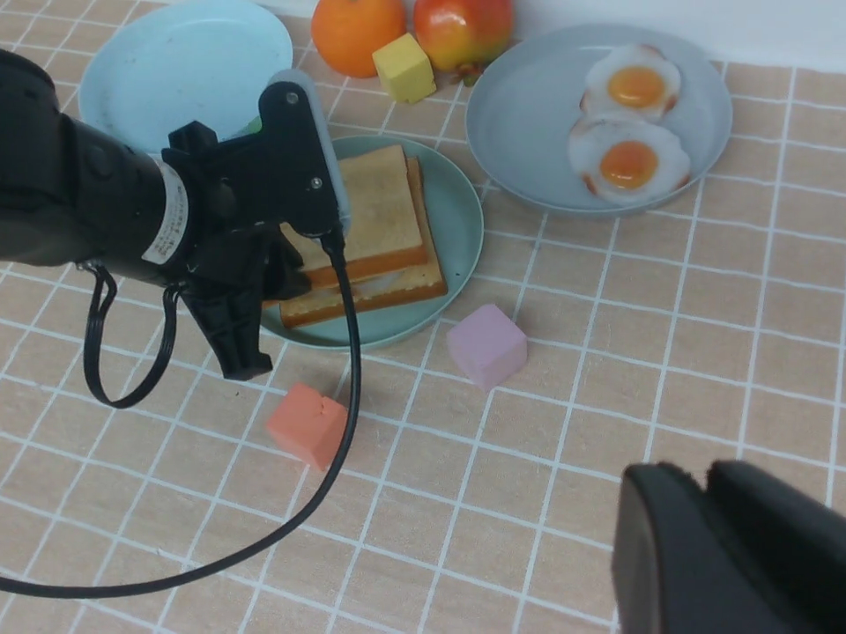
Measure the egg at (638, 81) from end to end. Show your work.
Real span ~ 6.9 cm
Edges: (586, 77), (681, 86)
Span in pixels = sqrt((681 - 586)**2 + (86 - 77)**2) = 95 px
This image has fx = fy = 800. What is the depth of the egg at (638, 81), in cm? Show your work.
Distance from the camera = focal length * real span / span in pixels = 800 * 6.9 / 95 = 58.1 cm
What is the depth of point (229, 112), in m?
0.674
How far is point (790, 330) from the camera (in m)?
0.492
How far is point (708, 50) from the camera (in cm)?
61.6
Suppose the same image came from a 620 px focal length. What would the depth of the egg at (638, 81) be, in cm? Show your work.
Distance from the camera = focal length * real span / span in pixels = 620 * 6.9 / 95 = 45.0 cm
